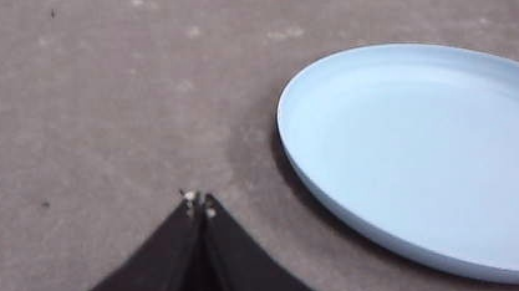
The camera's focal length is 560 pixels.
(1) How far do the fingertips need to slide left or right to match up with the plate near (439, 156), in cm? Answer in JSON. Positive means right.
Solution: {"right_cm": 14.3}
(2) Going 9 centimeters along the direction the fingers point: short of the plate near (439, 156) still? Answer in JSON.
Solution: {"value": true}
